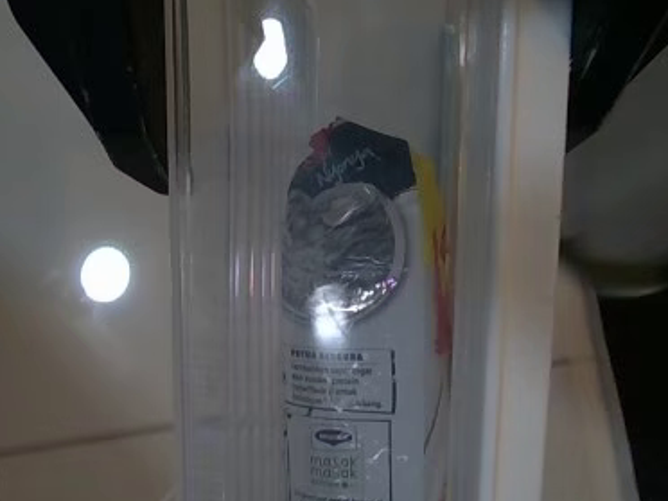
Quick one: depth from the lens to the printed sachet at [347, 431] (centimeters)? approximately 13 centimeters
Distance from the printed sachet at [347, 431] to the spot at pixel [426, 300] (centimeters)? approximately 3 centimeters
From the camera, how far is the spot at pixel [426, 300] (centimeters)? approximately 12 centimeters
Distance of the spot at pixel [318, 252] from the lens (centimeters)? approximately 13 centimeters
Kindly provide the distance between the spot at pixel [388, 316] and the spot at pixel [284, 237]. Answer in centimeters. approximately 2 centimeters
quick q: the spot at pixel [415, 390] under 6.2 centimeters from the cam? nope
